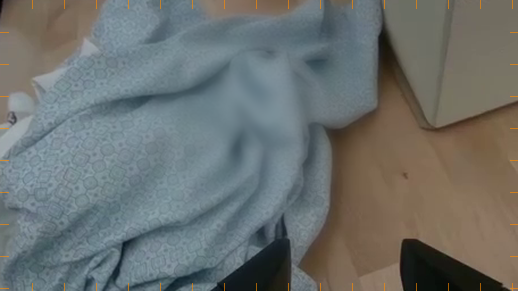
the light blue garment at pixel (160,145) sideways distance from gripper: left 0.105 m
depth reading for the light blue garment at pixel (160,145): 0.233 m
